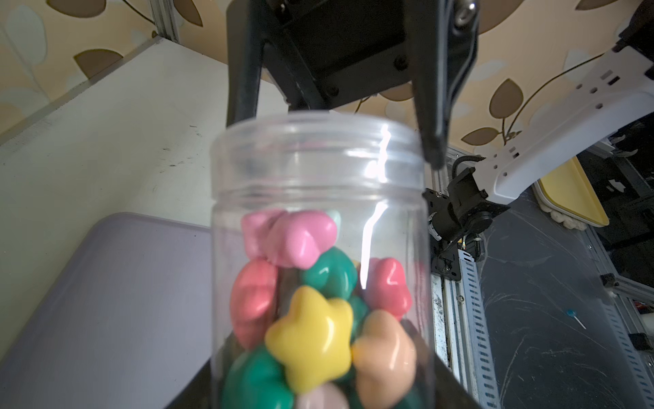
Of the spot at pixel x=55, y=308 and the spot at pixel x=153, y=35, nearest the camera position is the spot at pixel x=55, y=308.
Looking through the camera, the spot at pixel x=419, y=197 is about 0.067m away.
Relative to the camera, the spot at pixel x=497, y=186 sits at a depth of 0.347m.
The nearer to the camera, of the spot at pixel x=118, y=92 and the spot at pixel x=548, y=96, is the spot at pixel x=118, y=92.
